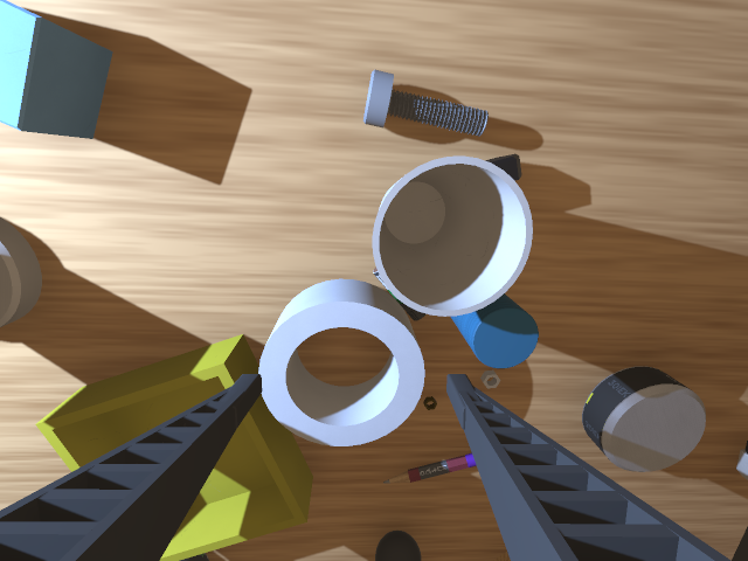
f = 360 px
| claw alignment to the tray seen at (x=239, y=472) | left by 0.11m; down by 0.15m |
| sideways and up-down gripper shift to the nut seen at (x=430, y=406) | right by 0.06m; down by 0.09m |
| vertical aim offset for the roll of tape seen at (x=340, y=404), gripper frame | down by 0.07m |
